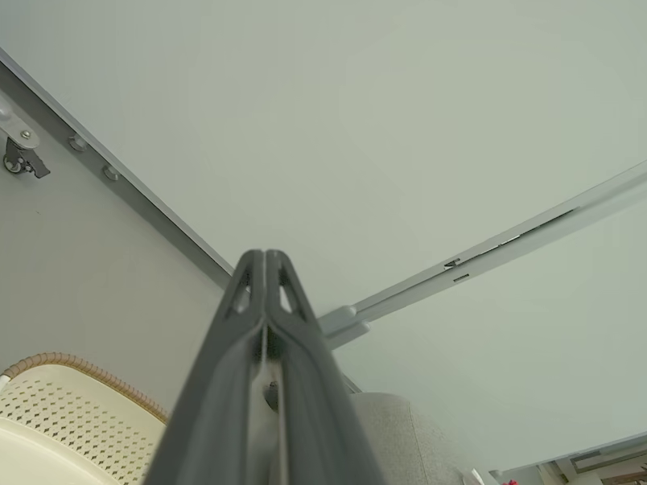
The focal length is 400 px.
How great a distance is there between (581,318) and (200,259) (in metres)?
0.911

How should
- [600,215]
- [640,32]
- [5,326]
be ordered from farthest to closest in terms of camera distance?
[600,215] → [640,32] → [5,326]

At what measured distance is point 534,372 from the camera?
3.760 feet

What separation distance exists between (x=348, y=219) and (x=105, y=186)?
1.656ft

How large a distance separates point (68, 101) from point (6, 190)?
0.196 m

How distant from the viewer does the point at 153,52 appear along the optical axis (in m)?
0.603

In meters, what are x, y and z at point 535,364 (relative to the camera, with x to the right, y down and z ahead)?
(0.547, 0.320, 1.126)

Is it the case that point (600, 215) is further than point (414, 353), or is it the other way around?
point (414, 353)

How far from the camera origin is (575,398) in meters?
1.224

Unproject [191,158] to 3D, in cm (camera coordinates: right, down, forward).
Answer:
(-24.7, -15.9, 71.8)

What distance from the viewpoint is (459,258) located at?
909mm

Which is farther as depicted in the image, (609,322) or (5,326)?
(609,322)

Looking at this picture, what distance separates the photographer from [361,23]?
0.615 meters

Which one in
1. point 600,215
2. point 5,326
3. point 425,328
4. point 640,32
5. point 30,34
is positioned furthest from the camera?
point 425,328

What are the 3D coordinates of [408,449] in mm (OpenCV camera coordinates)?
(126, 313, 621)

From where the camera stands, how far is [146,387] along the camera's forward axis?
0.611 metres

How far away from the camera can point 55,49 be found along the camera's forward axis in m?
0.580

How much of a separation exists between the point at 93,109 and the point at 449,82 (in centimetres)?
61.1

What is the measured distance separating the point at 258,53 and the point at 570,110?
52.8cm

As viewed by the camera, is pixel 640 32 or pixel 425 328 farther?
pixel 425 328

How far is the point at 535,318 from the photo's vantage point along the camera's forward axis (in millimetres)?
1026

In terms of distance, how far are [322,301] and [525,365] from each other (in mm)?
583

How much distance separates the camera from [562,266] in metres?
0.936
